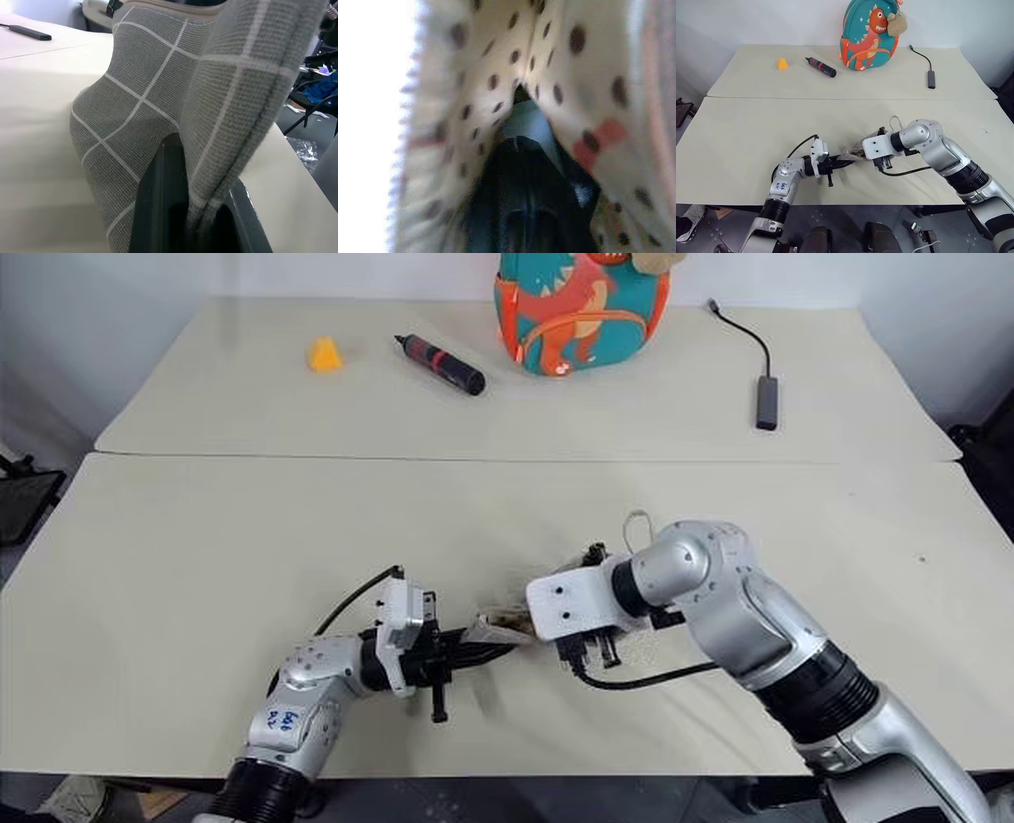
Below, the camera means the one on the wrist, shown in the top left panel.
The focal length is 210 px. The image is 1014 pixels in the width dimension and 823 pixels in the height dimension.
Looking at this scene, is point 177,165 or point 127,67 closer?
point 177,165

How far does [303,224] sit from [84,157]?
16.8cm

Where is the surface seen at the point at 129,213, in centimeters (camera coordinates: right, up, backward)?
(-1.5, -3.4, -8.2)

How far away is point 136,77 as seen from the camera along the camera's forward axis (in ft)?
0.384

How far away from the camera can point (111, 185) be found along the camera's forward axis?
0.093 meters

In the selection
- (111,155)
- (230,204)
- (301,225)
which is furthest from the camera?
(301,225)

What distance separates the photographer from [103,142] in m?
0.111

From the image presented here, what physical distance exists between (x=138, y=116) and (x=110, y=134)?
1.8cm

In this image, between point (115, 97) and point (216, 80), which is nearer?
point (216, 80)

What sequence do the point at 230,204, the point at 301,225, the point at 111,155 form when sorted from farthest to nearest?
1. the point at 301,225
2. the point at 111,155
3. the point at 230,204

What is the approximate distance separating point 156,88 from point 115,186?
2.10 inches

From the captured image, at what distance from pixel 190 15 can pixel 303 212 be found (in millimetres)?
175

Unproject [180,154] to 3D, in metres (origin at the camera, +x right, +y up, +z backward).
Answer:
(0.004, -0.009, -0.068)

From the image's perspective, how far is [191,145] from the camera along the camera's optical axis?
63mm

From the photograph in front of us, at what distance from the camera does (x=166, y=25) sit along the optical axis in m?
0.114

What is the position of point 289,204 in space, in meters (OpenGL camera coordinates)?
(0.103, -0.066, -0.175)

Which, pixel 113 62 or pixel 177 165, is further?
pixel 113 62

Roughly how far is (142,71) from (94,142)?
4.7 centimetres

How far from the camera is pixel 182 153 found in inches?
2.68

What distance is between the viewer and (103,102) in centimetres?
12.5

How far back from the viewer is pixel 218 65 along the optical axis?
6.1 cm

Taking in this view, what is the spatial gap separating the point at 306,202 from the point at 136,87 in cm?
17.7

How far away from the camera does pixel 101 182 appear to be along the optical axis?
0.096 metres
